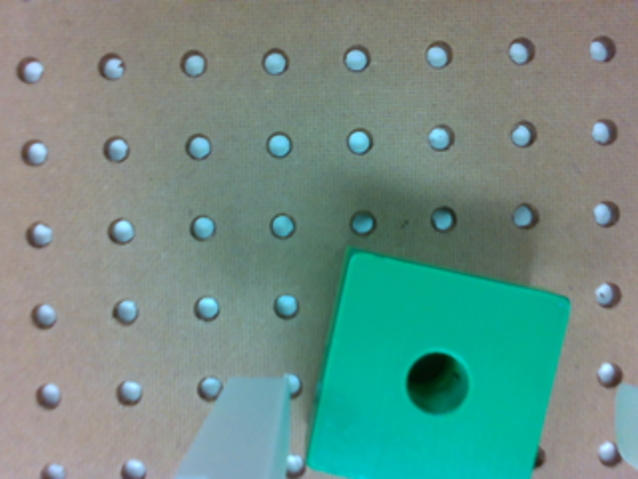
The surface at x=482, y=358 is 3.1cm above the tabletop.
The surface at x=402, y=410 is 3.2cm above the tabletop.
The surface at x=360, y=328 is 3.2cm above the tabletop.
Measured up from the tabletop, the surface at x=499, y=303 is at 3.1cm.
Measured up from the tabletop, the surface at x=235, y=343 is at 0.0cm.
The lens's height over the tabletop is 19.2cm.
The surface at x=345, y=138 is 0.0cm above the tabletop.
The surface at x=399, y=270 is 3.2cm above the tabletop.
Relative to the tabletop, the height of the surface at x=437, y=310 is 3.2cm.
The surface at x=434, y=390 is 1.6cm above the tabletop.
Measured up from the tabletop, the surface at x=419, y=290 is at 3.2cm.
